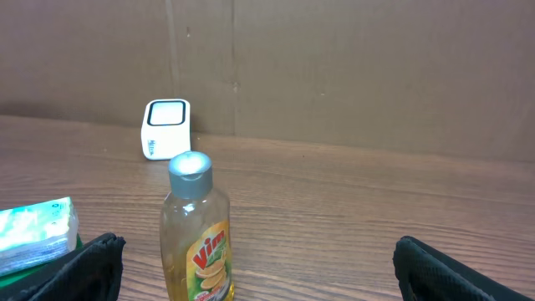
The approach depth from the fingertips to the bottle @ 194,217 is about 3in.
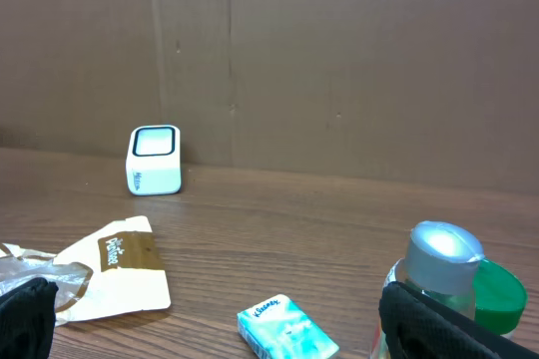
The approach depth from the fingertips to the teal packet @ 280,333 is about 5in.
